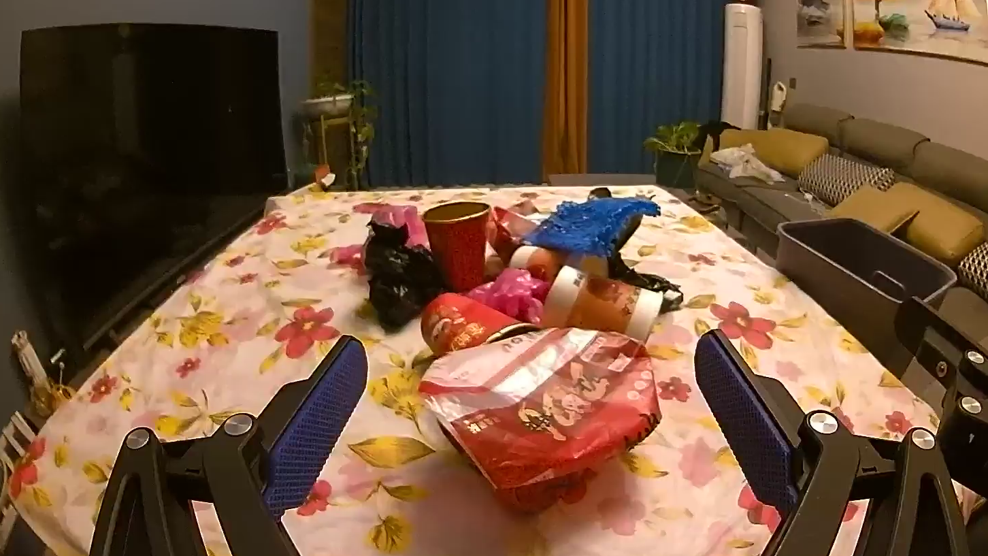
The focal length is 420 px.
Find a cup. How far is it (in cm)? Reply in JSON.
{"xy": [579, 300], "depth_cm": 29.7}
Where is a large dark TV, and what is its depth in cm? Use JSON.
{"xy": [194, 161], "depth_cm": 112.3}
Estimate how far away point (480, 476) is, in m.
0.22
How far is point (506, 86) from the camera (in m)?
3.28
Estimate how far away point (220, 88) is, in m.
1.22
